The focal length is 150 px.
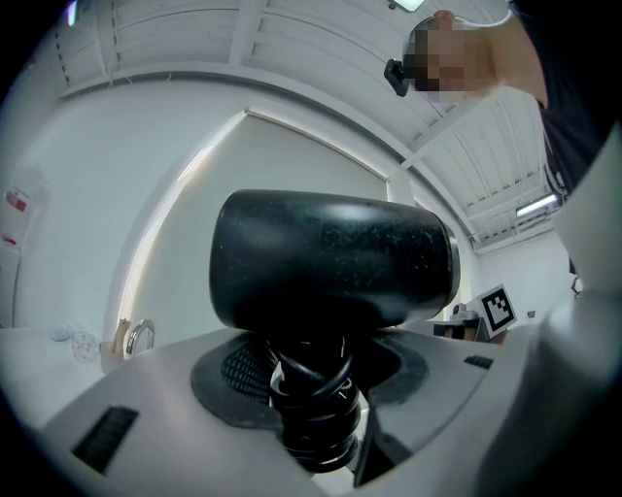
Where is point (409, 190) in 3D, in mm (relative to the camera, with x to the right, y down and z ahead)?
(1117, -656, 1434)

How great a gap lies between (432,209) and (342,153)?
63.79 inches

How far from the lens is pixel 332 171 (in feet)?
3.952

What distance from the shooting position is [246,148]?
902 mm

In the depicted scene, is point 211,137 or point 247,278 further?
point 211,137

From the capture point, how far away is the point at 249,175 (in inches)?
33.57

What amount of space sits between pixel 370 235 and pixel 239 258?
2.59 inches

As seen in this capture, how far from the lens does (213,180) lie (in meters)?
0.739

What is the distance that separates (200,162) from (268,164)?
0.457m

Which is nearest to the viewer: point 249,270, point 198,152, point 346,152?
point 249,270

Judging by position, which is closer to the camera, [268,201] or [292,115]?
[268,201]

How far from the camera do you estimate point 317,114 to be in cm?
112.4

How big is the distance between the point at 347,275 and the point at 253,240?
4.8 cm

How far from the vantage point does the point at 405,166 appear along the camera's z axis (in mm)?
1486

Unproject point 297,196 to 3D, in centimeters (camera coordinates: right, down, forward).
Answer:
(-0.8, -2.9, 7.8)

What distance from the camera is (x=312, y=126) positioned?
114.9cm

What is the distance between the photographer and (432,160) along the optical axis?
4.819 feet
